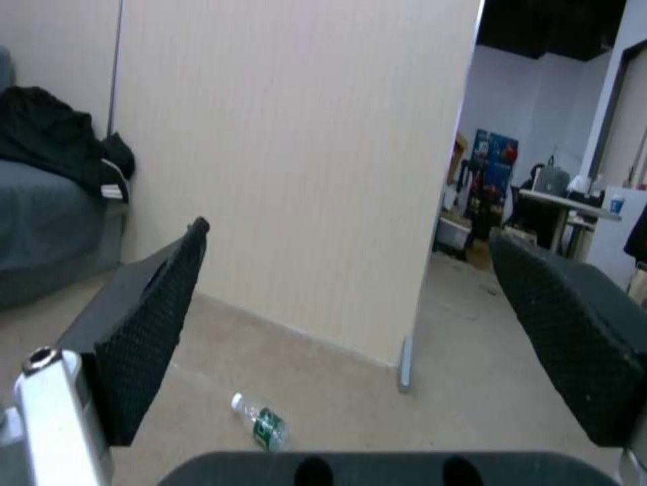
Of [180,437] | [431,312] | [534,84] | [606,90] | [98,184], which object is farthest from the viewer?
[534,84]

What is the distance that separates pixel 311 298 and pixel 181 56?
33.32 inches

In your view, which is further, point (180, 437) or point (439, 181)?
point (439, 181)

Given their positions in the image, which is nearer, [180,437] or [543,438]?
[180,437]

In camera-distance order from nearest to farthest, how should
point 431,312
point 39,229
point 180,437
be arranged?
point 180,437
point 39,229
point 431,312

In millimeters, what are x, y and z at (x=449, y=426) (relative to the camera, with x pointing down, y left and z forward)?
(433, -390, 1044)

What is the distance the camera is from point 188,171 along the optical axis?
51.04 inches

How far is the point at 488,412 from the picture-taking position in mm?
1183

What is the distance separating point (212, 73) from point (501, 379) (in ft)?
5.011

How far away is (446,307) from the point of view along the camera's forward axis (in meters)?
2.175

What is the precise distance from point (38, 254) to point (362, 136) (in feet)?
3.427

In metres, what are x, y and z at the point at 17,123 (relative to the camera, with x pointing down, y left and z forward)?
(-0.309, 1.061, 1.126)

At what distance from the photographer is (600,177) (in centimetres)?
464.9

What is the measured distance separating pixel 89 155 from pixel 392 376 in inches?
49.94

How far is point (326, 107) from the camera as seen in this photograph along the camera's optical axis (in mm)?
1203

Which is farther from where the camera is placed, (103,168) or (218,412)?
(103,168)

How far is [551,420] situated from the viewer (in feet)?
4.095

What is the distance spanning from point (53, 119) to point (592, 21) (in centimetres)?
830.7

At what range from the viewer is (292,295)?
4.272 ft

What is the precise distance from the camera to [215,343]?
1084 mm

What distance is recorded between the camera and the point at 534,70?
6.472 meters

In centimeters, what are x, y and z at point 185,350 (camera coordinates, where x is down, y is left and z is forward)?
(24.5, 42.7, 100.7)

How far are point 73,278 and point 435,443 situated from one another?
1273mm
